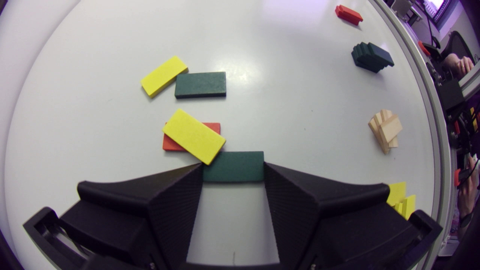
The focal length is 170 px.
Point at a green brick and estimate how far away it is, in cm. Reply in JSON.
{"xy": [235, 166], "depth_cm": 12.4}
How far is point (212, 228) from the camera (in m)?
0.101
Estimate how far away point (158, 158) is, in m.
0.117
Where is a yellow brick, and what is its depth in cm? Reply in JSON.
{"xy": [200, 141], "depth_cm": 11.2}
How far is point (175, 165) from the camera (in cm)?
11.6
